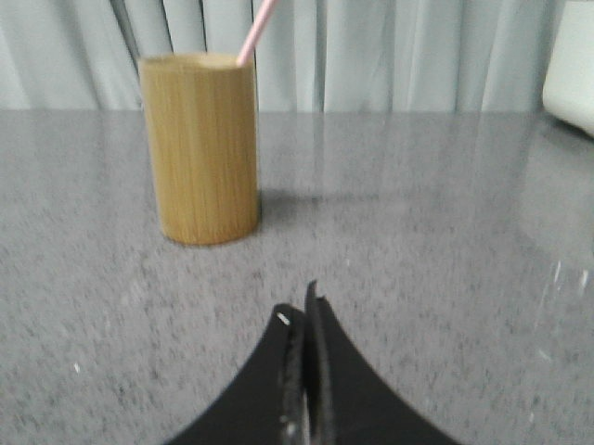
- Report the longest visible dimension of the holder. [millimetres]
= 150
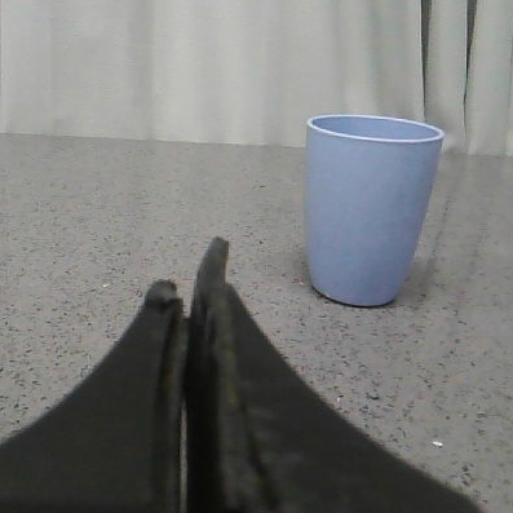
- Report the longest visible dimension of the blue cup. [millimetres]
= 122
